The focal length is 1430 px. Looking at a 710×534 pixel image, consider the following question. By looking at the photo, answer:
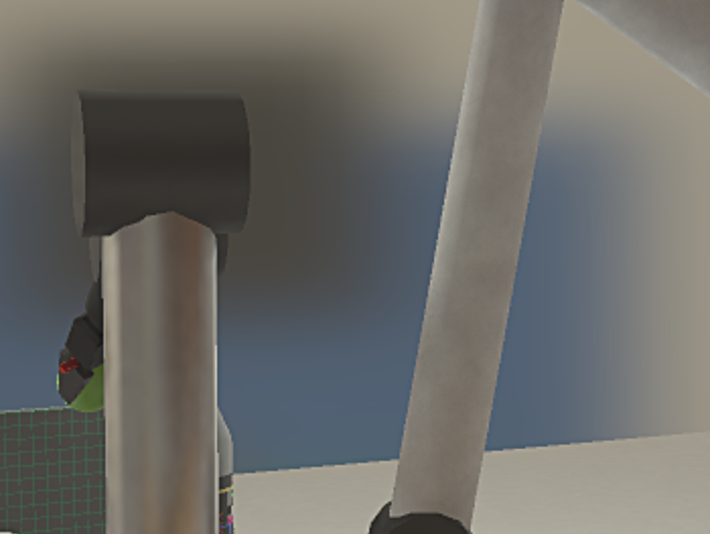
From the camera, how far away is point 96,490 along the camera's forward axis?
77.99 inches

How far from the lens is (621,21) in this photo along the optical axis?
1.151 meters

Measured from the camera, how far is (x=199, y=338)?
0.986 meters

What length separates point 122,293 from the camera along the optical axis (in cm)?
97.3

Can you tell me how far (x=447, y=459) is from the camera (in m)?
1.126

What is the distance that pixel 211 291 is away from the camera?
0.996 meters

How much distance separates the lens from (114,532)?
100.0 cm

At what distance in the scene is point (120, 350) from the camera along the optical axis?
3.213 feet
